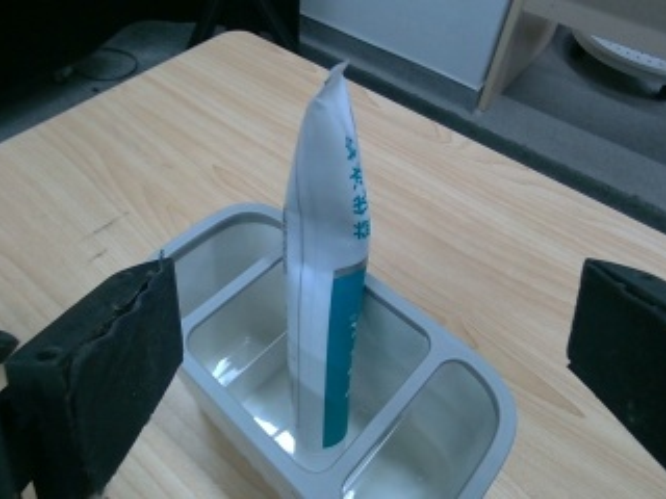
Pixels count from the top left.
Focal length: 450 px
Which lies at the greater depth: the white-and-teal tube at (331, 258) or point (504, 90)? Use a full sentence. Between the white-and-teal tube at (331, 258) and point (504, 90), the object deeper in the scene is point (504, 90).
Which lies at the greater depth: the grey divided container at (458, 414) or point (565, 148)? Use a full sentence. Between the grey divided container at (458, 414) and point (565, 148), the object deeper in the scene is point (565, 148).
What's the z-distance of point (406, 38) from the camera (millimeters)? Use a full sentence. Relative to the camera, point (406, 38) sits at a depth of 1451 mm.
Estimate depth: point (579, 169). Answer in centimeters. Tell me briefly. Point (579, 169) is at a depth of 129.7 cm.
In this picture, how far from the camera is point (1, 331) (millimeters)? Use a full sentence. Relative to the camera, point (1, 331) sits at a depth of 261 mm.
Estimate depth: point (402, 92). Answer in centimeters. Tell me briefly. In camera coordinates, point (402, 92) has a depth of 150.3 cm.
